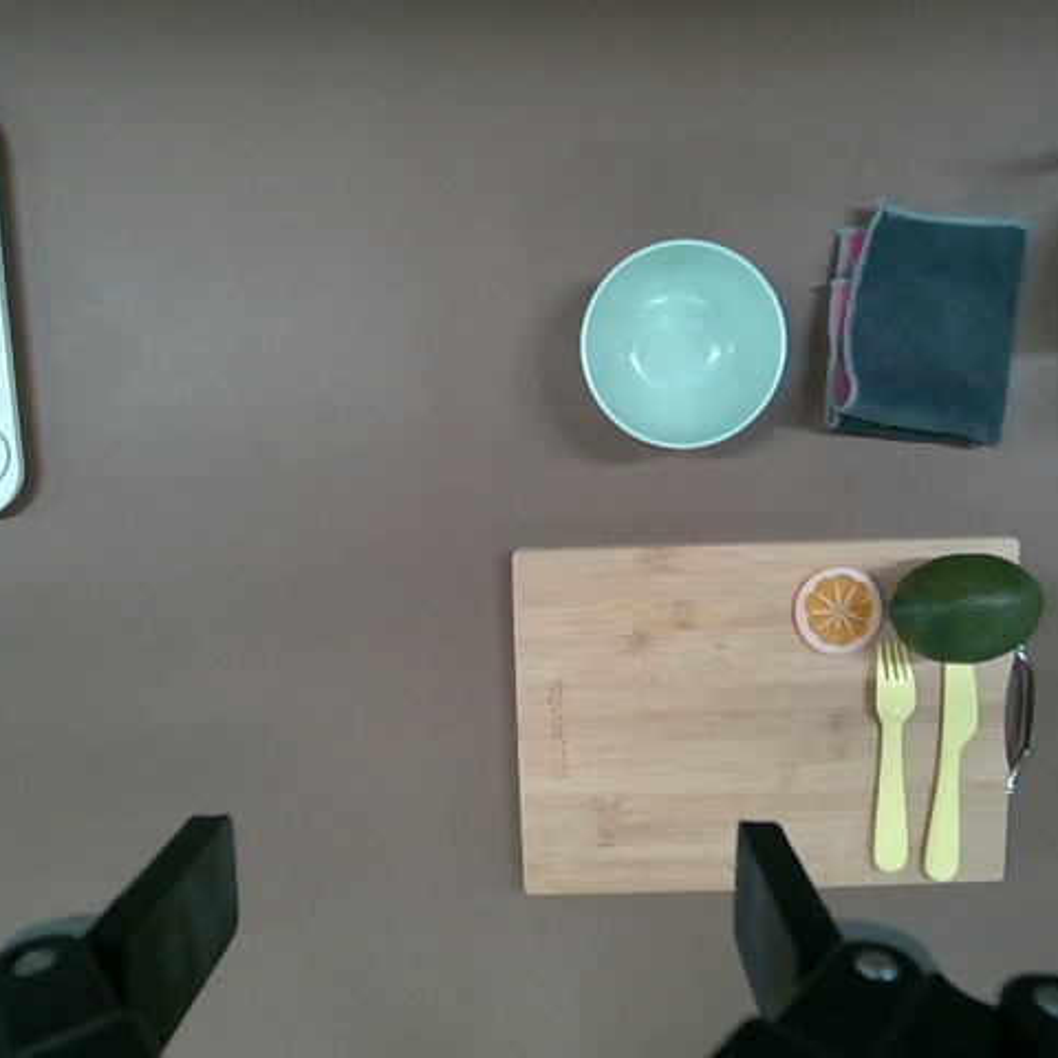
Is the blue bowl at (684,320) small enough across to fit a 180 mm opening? Yes.
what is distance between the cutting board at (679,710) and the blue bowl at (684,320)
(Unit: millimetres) 253 mm.
